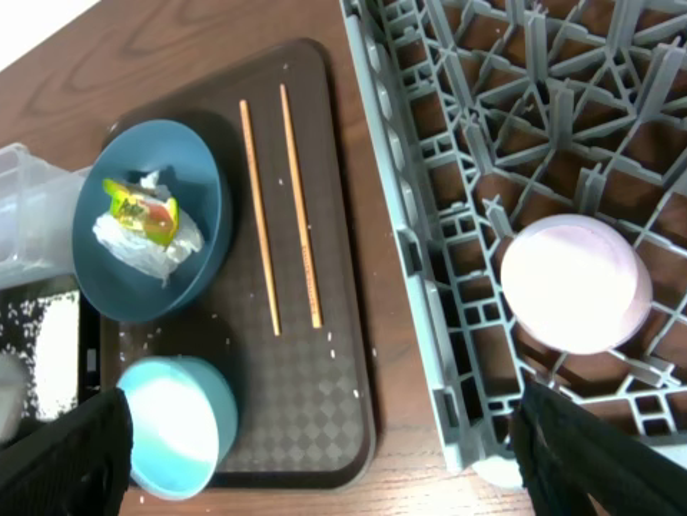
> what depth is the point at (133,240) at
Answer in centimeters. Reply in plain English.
Maybe 46.8 cm.
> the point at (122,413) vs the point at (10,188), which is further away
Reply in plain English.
The point at (10,188) is the more distant one.
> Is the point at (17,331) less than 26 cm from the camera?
no
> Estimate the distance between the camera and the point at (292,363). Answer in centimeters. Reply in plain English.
Approximately 40.5 cm.
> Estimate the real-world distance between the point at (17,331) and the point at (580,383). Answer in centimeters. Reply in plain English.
~62.2 cm
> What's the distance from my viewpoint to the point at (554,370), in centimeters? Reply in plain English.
It's 31.6 cm away.
